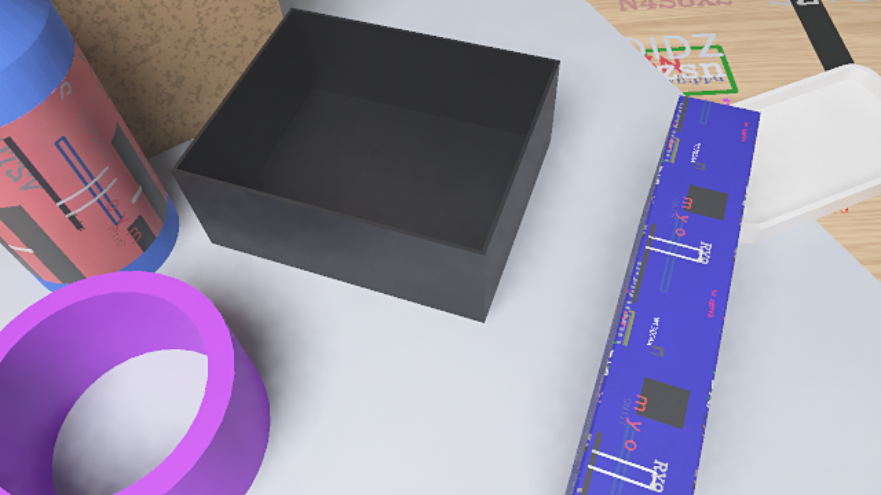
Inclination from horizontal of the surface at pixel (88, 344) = 90°
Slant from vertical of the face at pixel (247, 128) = 0°
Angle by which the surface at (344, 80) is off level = 90°
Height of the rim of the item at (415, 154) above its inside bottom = 5.0 centimeters
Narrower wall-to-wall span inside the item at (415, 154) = 10.5 centimeters
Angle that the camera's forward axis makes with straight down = 34°
